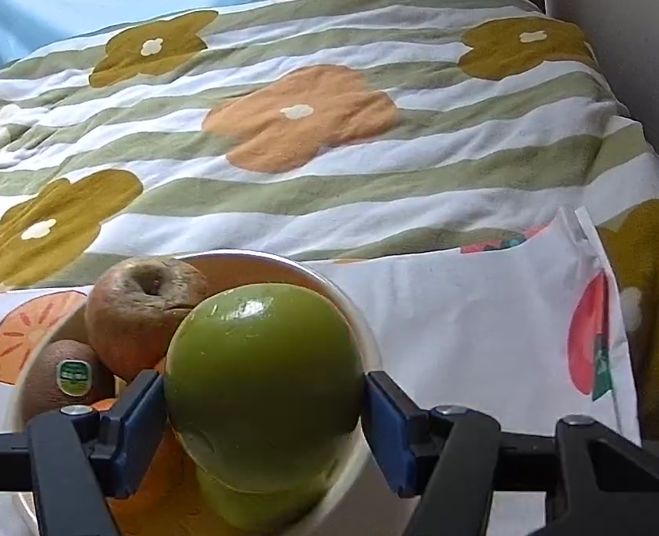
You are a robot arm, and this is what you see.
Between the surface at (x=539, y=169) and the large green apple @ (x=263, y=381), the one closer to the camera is the large green apple @ (x=263, y=381).
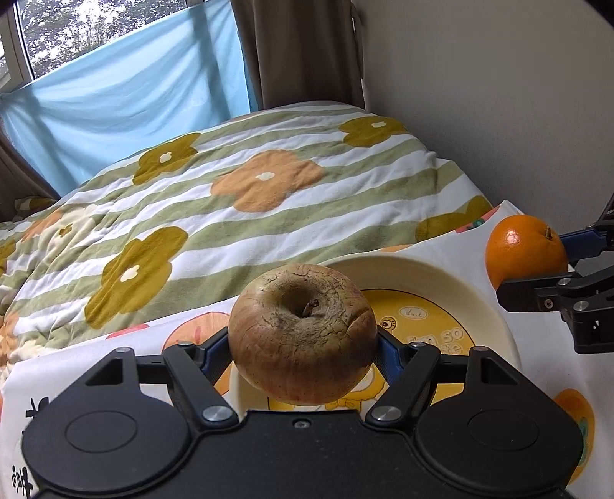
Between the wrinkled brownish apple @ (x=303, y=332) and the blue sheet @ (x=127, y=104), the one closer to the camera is the wrinkled brownish apple.
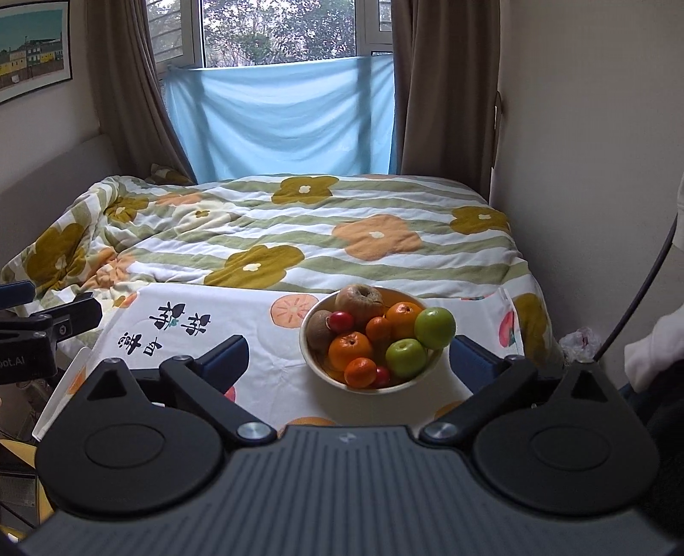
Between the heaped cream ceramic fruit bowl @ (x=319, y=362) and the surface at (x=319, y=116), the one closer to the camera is the heaped cream ceramic fruit bowl @ (x=319, y=362).
